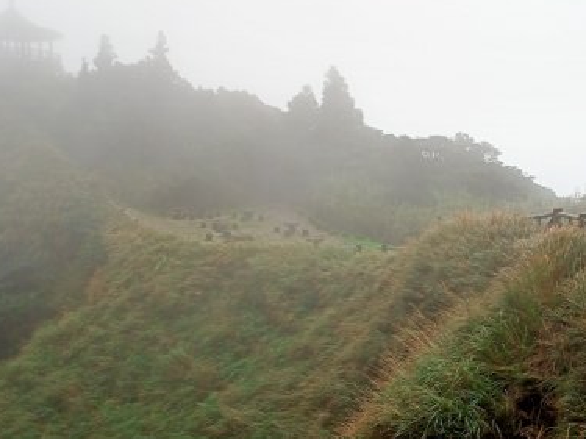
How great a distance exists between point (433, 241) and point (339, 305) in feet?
8.63

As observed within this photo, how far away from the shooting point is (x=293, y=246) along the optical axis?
17437 mm

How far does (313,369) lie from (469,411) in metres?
5.93

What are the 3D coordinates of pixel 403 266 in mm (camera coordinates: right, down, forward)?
(2151, 909, 11731)

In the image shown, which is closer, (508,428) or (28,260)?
(508,428)

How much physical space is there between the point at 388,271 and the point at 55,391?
25.6 feet

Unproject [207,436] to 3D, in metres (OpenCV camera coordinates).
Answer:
(-1.45, 3.69, 10.35)

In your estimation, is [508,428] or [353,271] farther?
[353,271]

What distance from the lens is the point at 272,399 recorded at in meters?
10.7

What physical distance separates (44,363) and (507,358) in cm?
1258

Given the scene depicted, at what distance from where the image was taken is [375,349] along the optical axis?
990 cm

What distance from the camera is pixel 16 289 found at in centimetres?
2011

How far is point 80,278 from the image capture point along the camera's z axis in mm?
19614

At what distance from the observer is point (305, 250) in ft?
54.6

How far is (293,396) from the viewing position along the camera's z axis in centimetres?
1040

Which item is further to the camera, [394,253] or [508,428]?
[394,253]

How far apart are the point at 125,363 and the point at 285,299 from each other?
3864 millimetres

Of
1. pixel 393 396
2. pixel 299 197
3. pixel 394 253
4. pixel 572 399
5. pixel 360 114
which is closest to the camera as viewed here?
pixel 572 399

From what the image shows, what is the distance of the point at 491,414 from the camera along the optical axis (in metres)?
5.41

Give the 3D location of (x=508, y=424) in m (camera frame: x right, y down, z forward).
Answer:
(1.95, 1.85, 5.33)

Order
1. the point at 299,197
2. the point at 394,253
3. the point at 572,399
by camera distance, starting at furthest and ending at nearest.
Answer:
the point at 299,197 → the point at 394,253 → the point at 572,399

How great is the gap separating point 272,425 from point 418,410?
4.88m

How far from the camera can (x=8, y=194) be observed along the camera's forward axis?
26522mm
